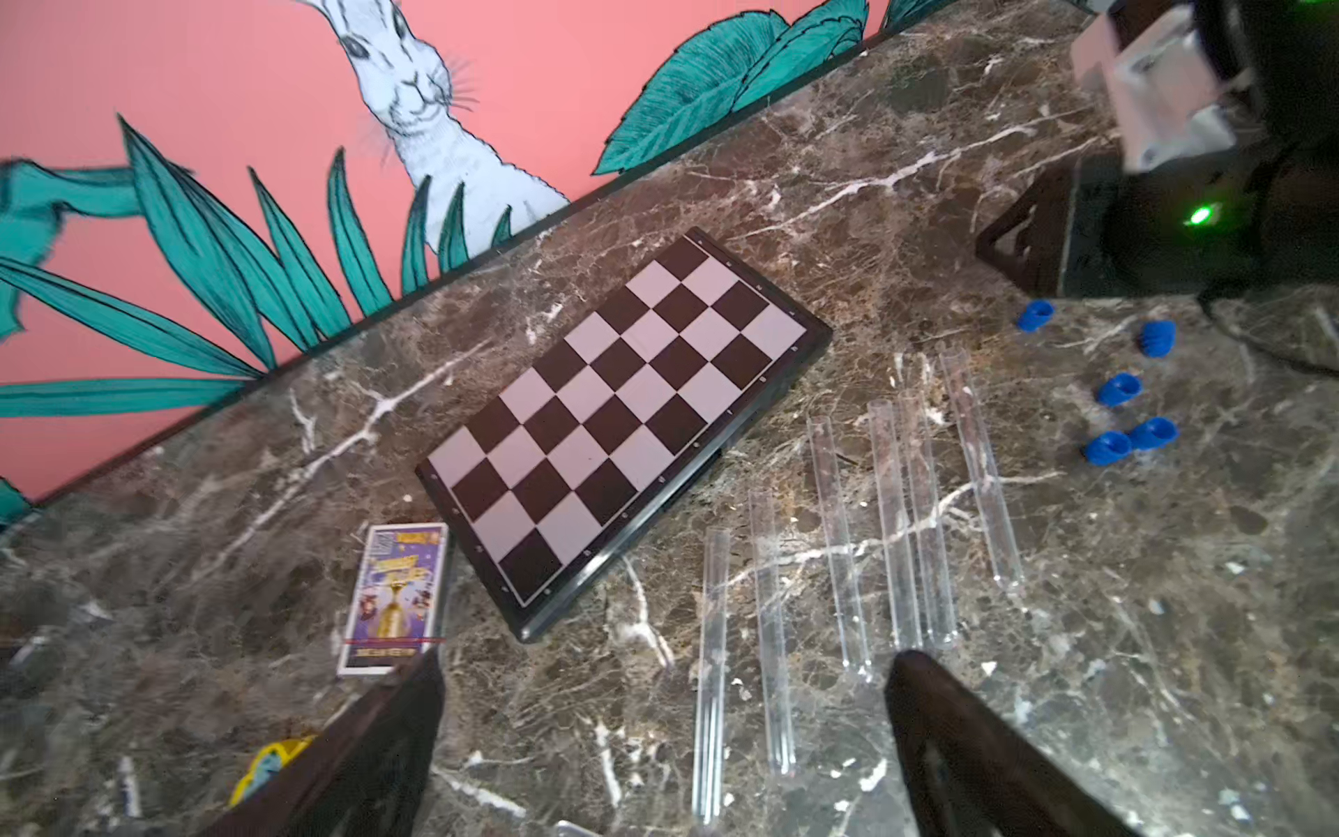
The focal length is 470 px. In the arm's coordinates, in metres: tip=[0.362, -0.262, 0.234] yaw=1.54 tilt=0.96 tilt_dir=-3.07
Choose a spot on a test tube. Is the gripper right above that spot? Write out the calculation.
Test tube: pixel (769, 591)
Spot straight below the gripper: (712, 671)
Gap right in the image ≈ 0.039 m
Gap up in the image ≈ 0.041 m
Image right, in the arm's axes = (cos(yaw), sin(yaw)) = (cos(1.54), sin(1.54)) = (0.031, 1.000)
Image up, in the arm's axes = (-sin(yaw), cos(yaw)) = (-1.000, 0.031)
Move = gap right · image right + gap up · image up = 0.039 · (0.031, 1.000) + 0.041 · (-1.000, 0.031) = (-0.040, 0.040) m
Goal = tip + move = (0.362, -0.262) + (-0.040, 0.040) = (0.322, -0.222) m
Length of the move = √((-0.040)² + 0.040²) = 0.057 m
Lined up (within 0.02 m)? 0.057 ≥ 0.02, so no
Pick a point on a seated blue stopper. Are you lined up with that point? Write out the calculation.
Seated blue stopper: pixel (1123, 388)
Spot straight below the gripper: (712, 671)
Gap right in the image ≈ 0.274 m
Gap up in the image ≈ 0.148 m
Image right, in the arm's axes = (cos(yaw), sin(yaw)) = (cos(1.54), sin(1.54)) = (0.031, 1.000)
Image up, in the arm's axes = (-sin(yaw), cos(yaw)) = (-1.000, 0.031)
Move = gap right · image right + gap up · image up = 0.274 · (0.031, 1.000) + 0.148 · (-1.000, 0.031) = (-0.140, 0.279) m
Goal = tip + move = (0.362, -0.262) + (-0.140, 0.279) = (0.222, 0.017) m
Length of the move = √((-0.140)² + 0.279²) = 0.312 m
Lined up (within 0.02 m)? 0.312 ≥ 0.02, so no
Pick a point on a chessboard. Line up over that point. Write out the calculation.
Chessboard: pixel (597, 437)
Spot straight below the gripper: (712, 671)
Gap right in the image ≈ -0.069 m
Gap up in the image ≈ 0.134 m
Image right, in the arm's axes = (cos(yaw), sin(yaw)) = (cos(1.54), sin(1.54)) = (0.031, 1.000)
Image up, in the arm's axes = (-sin(yaw), cos(yaw)) = (-1.000, 0.031)
Move = gap right · image right + gap up · image up = -0.069 · (0.031, 1.000) + 0.134 · (-1.000, 0.031) = (-0.136, -0.065) m
Goal = tip + move = (0.362, -0.262) + (-0.136, -0.065) = (0.226, -0.327) m
Length of the move = √((-0.136)² + (-0.065)²) = 0.151 m
Lined up before the move (within 0.02 m)? 0.151 ≥ 0.02, so no
